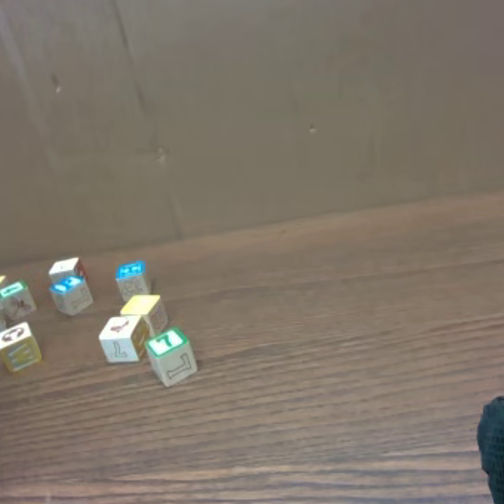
If the pale wooden cube at (20, 350) stays put and the white football cube at (125, 334) is nudged sideways toward it, is the white football cube at (125, 334) nudged right or left?
A. left
B. right
A
From the camera's view, is the claim 'the pale wooden cube at (20, 350) is not left of the white football cube at (125, 334)' mistaken?
A. yes
B. no
A
